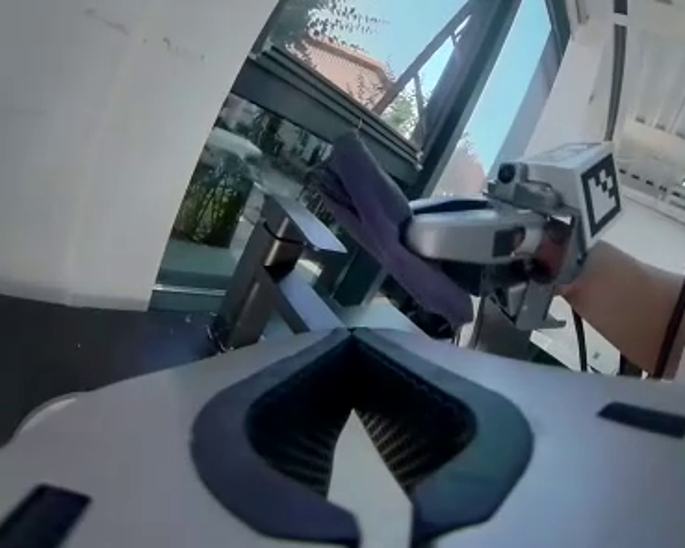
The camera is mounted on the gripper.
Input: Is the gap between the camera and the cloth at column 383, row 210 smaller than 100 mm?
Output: Nope
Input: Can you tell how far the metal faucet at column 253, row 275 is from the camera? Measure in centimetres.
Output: Around 27.4 cm.
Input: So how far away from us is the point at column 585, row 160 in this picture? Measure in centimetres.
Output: Depth: 15.0 cm.
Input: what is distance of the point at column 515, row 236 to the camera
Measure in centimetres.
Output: Estimated at 17.7 cm.
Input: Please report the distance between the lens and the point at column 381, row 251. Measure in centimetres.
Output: Approximately 18.3 cm.
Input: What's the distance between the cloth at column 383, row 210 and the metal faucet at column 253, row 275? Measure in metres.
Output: Best guess: 0.158 m.
